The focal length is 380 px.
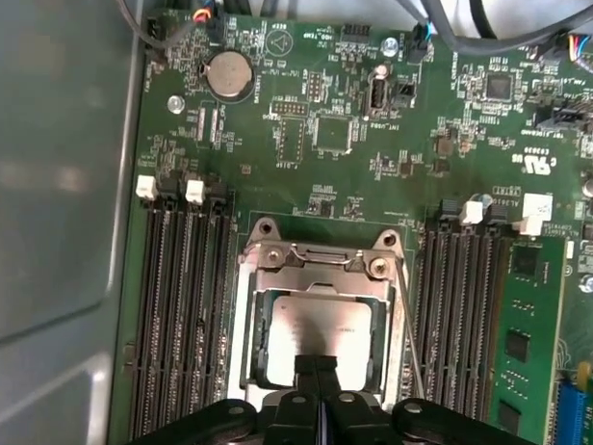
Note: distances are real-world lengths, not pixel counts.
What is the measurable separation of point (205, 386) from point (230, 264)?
0.056 m

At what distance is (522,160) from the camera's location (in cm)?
17.4

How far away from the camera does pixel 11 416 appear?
4.50 inches

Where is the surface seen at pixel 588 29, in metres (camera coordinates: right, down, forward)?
(0.143, -0.094, 0.186)

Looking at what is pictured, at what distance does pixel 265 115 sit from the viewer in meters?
0.174

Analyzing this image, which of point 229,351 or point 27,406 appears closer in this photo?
point 27,406

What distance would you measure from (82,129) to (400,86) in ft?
0.427

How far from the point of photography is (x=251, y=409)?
10.6 centimetres

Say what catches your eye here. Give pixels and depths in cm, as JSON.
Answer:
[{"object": "cpu cover", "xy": [320, 276], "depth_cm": 16.6}]

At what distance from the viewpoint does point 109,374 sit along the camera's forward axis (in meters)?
0.170

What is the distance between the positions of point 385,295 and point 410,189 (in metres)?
0.049

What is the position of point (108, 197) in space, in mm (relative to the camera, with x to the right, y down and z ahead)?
(-79, -10, 158)

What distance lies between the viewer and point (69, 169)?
13.0cm

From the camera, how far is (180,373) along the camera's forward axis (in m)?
0.169

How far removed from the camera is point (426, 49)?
0.545ft

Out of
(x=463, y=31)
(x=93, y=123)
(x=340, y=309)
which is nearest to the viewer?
(x=93, y=123)

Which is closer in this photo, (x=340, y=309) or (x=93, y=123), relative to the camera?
(x=93, y=123)

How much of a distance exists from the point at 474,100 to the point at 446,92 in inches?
0.52
